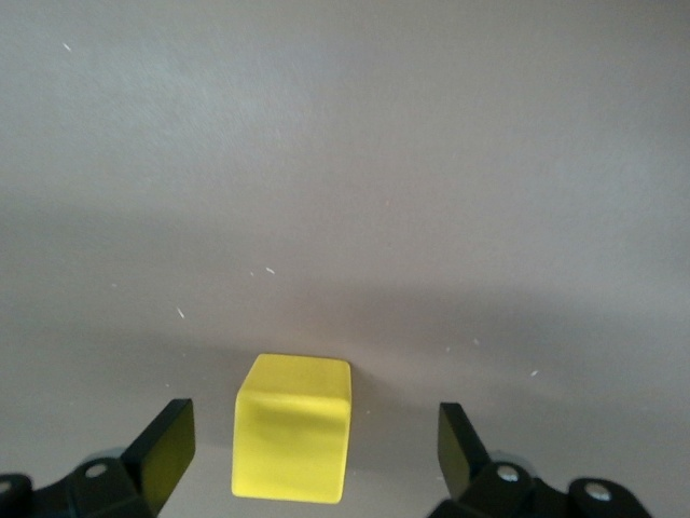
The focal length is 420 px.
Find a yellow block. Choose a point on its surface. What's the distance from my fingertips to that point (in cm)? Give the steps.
Where the fingertips would meet: pixel (320, 412), depth: about 16.4 cm
Yellow block: pixel (293, 407), depth: about 18.1 cm
Ahead = object depth - fingertip depth = 18.1 - 16.4 = 1.7 cm
Right of the fingertips: about -1.3 cm
Down from the fingertips: about 0.4 cm
Straight-line distance = sqrt(ahead^2 + right^2 + down^2) = sqrt(1.7^2 + (-1.3)^2 + 0.4^2) = 2.2 cm
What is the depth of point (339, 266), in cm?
21.9
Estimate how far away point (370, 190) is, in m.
0.213
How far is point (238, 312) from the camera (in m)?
0.224
